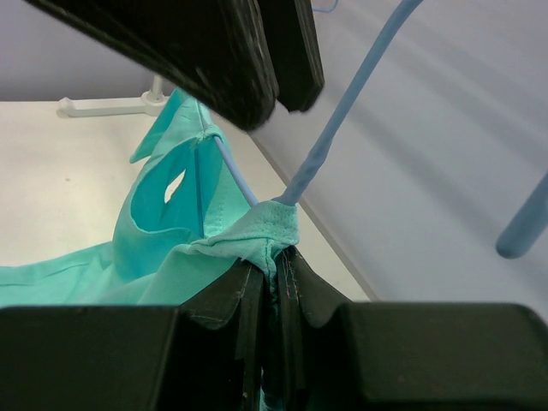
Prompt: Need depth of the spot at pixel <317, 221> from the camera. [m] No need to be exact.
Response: Approximately 0.73 m.

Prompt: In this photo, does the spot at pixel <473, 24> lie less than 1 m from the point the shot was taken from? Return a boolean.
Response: True

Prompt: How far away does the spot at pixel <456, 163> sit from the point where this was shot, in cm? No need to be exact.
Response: Close to 50 cm.

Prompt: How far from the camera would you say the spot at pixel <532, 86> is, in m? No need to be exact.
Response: The spot at pixel <532, 86> sits about 0.42 m away.

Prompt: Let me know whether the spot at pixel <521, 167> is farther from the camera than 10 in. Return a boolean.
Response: True

